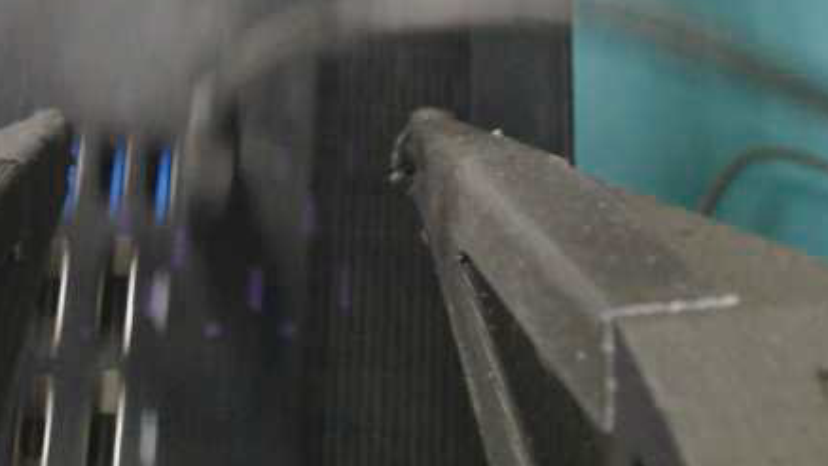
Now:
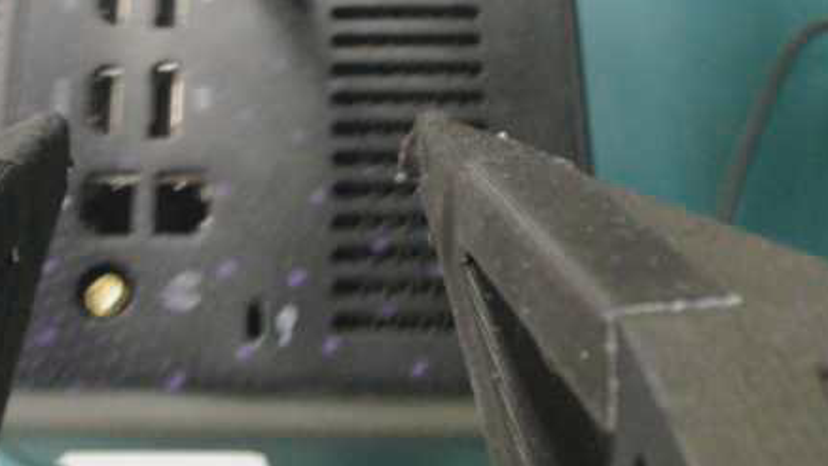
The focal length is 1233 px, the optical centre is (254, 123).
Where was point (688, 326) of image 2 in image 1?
on the gripper
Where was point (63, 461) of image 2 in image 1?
out of view
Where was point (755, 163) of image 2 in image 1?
hidden
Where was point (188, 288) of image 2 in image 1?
out of view
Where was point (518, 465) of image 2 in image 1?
on the gripper
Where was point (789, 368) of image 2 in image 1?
on the gripper
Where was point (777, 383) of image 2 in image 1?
on the gripper
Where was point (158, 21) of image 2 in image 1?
[100, 328]
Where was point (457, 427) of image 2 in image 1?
out of view
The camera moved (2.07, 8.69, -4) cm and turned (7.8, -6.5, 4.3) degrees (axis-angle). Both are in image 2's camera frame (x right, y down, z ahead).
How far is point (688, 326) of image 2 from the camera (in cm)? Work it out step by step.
In image 1: it moves with the camera, so can't triangulate
Depth by eye ≈ 8.6 cm
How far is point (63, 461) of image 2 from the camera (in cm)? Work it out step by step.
In image 1: out of view, so can't triangulate
Depth by eye ≈ 24.1 cm
